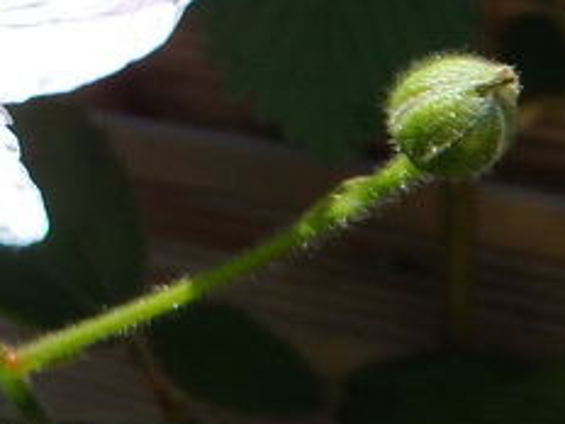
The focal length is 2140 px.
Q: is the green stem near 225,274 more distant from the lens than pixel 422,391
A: no
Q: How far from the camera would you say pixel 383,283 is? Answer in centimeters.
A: Its depth is about 12.1 cm.
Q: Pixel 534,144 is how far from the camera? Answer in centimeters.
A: Roughly 11.9 cm from the viewpoint.
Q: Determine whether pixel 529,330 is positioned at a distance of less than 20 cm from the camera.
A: yes
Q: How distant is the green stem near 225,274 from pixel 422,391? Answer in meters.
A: Estimated: 0.026 m.
